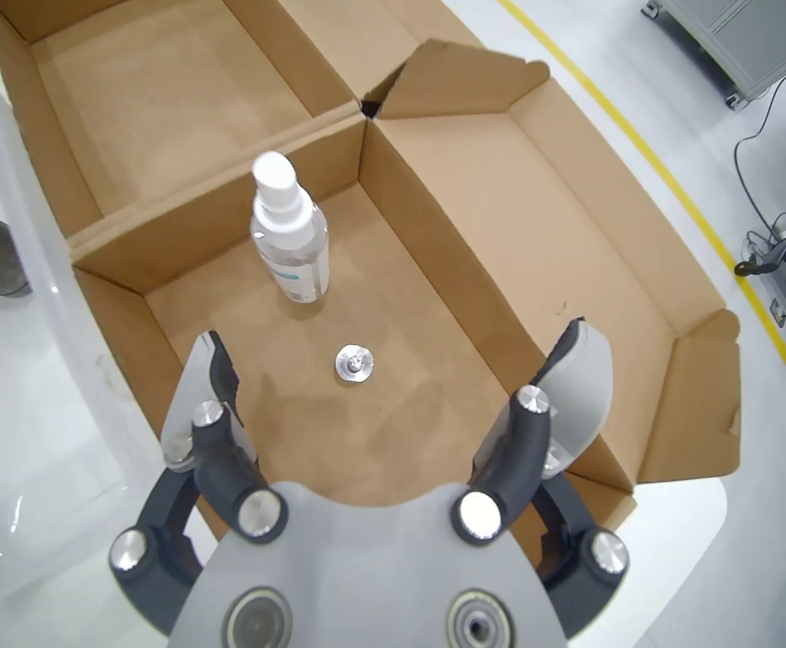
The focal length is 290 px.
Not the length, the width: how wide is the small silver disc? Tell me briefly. Around 31 millimeters, I'd say.
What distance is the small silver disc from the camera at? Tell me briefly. Approximately 233 millimeters.
